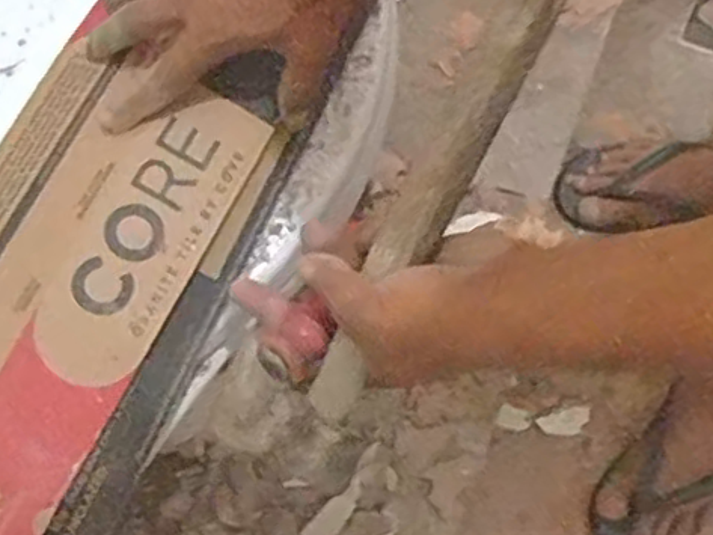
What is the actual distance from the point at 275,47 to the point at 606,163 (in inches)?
26.47

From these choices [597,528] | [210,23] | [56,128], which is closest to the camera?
[210,23]

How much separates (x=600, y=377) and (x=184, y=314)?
0.63m

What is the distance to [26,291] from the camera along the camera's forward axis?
502 millimetres

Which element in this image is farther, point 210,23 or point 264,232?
point 264,232

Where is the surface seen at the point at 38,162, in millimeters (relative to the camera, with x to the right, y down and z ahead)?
(-207, -69, 540)

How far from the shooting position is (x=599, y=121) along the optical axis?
1.10 m

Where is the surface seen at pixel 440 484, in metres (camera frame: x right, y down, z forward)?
(0.086, 0.228, 0.913)

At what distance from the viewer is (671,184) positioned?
1.07 metres

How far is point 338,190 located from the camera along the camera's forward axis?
22.70 inches

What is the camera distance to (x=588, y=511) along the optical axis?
98.6cm

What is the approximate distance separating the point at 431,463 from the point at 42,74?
568 mm

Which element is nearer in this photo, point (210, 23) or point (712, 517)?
point (210, 23)

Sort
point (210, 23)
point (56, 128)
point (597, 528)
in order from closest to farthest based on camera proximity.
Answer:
1. point (210, 23)
2. point (56, 128)
3. point (597, 528)

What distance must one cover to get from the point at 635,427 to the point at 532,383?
12.0cm

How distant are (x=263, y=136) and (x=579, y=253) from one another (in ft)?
1.93

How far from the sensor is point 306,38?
1.730 feet

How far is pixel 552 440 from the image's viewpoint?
3.307 feet

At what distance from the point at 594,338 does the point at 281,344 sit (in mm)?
645

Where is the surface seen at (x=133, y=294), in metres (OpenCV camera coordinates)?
(-0.136, 0.016, 0.509)

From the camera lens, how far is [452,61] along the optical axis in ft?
3.41

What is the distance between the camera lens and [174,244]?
0.52 m

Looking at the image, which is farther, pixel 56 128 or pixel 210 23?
pixel 56 128
